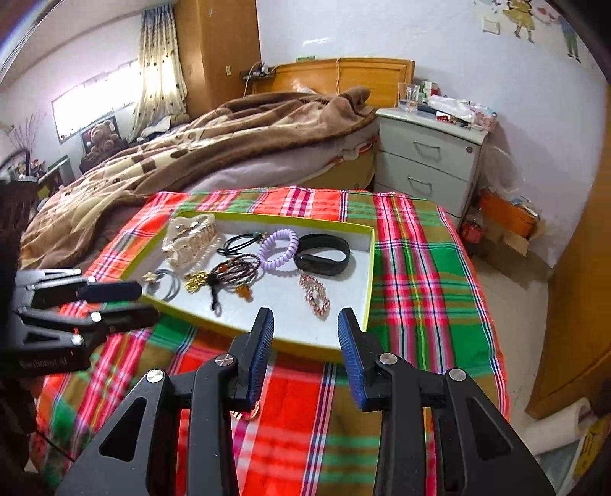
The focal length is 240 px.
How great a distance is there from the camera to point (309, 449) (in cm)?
12.9

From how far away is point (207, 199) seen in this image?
1.299 feet

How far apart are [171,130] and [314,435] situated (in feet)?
8.286

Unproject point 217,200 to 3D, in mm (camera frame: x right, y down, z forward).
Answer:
(-152, -98, 388)

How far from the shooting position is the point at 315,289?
23.2 cm

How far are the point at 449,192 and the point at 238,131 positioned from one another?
0.918 meters

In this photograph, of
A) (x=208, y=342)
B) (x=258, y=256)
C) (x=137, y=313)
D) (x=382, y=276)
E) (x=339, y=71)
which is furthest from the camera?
(x=339, y=71)

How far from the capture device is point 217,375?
0.217 feet

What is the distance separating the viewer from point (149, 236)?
1.097ft

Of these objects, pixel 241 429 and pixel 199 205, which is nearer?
pixel 241 429

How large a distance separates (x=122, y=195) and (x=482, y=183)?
127.5 cm

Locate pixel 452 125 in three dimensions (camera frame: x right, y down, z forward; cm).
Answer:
(50.7, -44.7, 59.0)

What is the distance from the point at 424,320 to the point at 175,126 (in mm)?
2560

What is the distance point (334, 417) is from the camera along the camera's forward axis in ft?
0.480

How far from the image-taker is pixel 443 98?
67.5 cm

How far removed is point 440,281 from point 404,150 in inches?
26.92

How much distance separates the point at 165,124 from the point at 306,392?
2577 millimetres

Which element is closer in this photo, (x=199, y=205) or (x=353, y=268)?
(x=353, y=268)

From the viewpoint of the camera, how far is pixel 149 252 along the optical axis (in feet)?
0.884

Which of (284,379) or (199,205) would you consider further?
(199,205)

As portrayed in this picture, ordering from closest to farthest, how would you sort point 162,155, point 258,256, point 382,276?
point 382,276
point 258,256
point 162,155

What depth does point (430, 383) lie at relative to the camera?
6.5 centimetres

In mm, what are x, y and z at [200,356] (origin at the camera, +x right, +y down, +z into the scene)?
(-95, 91, 186)
